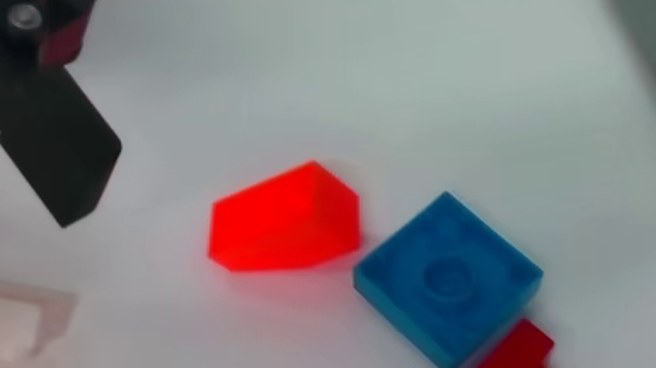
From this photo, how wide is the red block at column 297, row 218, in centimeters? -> 2.2 cm
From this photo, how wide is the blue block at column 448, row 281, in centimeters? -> 3.3 cm
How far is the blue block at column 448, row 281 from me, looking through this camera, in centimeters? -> 24.1 cm
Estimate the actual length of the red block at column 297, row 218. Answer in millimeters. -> 37 mm
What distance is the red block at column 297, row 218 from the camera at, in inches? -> 9.5 in
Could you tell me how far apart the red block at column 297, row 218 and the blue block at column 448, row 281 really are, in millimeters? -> 38 mm
